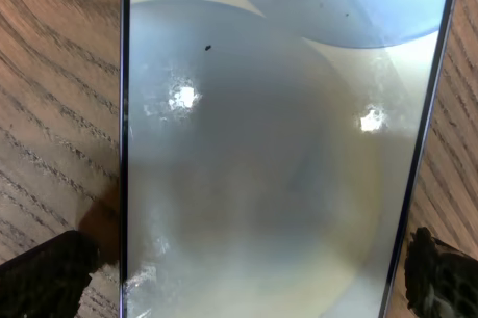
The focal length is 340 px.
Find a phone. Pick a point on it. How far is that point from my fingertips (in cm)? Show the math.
Where the fingertips would meet: at (248, 251), depth ~ 9.5 cm
Phone: at (284, 35), depth ~ 8.3 cm
Ahead = object depth - fingertip depth = 8.3 - 9.5 = -1.2 cm
Right of the fingertips ~ 0.9 cm
Down from the fingertips ~ -5.7 cm
Straight-line distance = sqrt(ahead**2 + right**2 + down**2) = sqrt((-1.2)**2 + 0.9**2 + (-5.7)**2) = 5.9 cm
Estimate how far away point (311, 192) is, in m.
0.09
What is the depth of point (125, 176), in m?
0.09
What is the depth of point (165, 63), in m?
0.08
